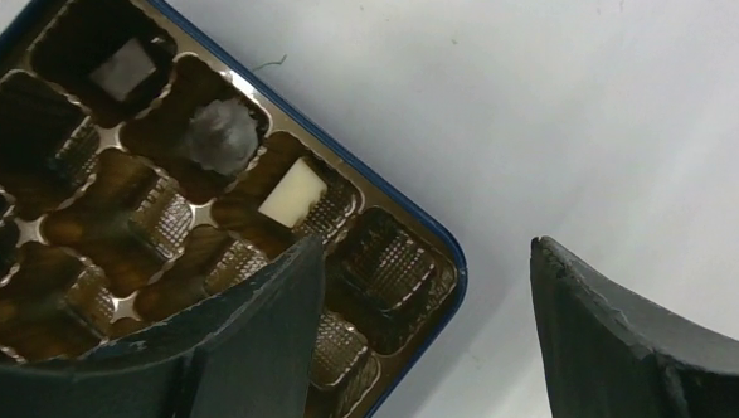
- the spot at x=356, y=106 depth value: 24.6 centimeters
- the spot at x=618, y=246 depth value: 23.7 centimeters
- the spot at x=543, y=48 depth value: 23.9 centimeters
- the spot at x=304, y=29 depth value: 24.8 centimeters
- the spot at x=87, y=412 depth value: 5.2 centimeters
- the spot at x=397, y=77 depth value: 24.5 centimeters
